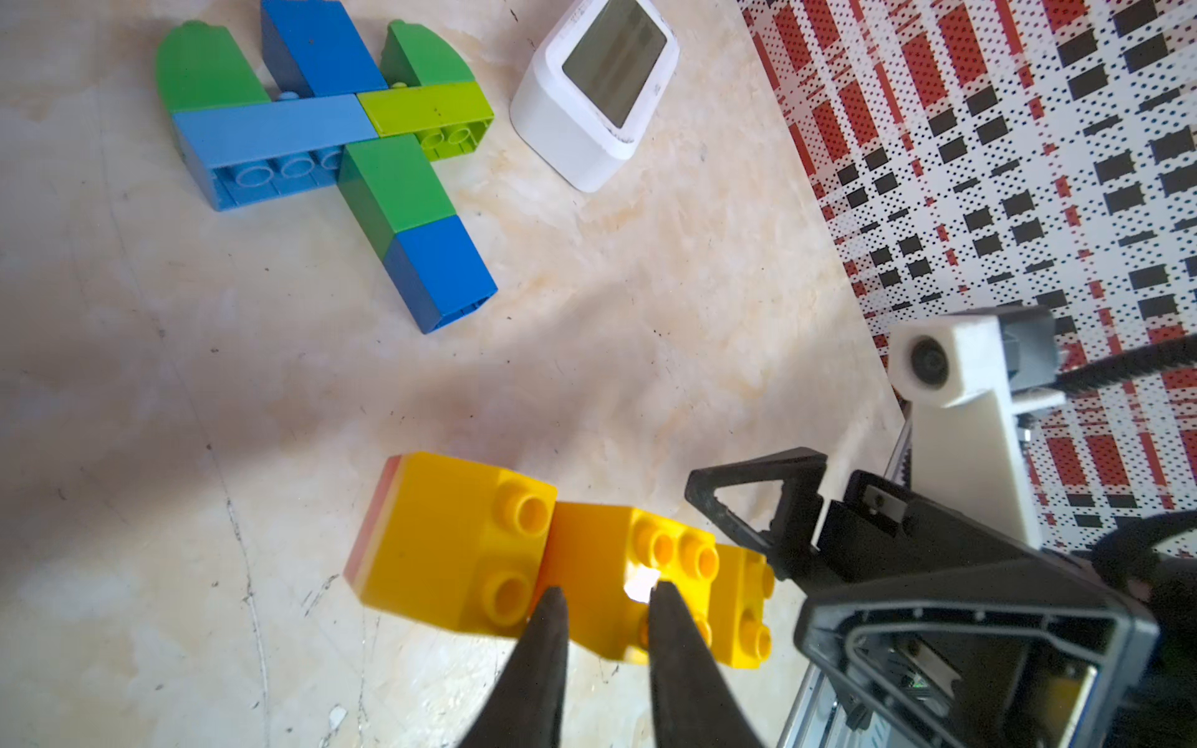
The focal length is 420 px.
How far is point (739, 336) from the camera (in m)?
0.373
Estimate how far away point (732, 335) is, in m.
0.368
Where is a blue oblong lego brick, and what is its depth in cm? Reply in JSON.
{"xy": [230, 136], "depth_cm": 15.3}
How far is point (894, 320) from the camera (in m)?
0.573
